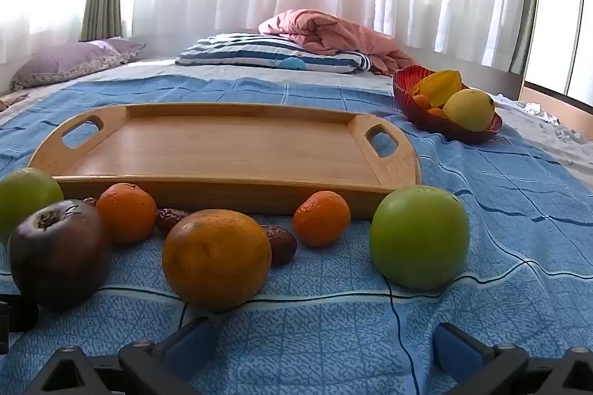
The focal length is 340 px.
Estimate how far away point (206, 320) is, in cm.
13.0
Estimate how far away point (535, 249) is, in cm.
22.6
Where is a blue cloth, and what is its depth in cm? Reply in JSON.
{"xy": [230, 48], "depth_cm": 106.4}
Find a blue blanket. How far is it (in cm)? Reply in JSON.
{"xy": [554, 274], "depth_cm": 20.6}
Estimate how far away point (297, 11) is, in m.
1.064
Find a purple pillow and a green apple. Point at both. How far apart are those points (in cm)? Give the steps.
Purple pillow: at (64, 62), depth ~ 91.1 cm
Green apple: at (420, 227), depth ~ 17.0 cm
Difference in the image plane ~ 128.0 cm
Depth difference = 91.1 - 17.0 = 74.1 cm
Straight-line distance = sqrt(difference in the image plane**2 + depth difference**2) = sqrt(128.0**2 + 74.1**2) = 147.9 cm
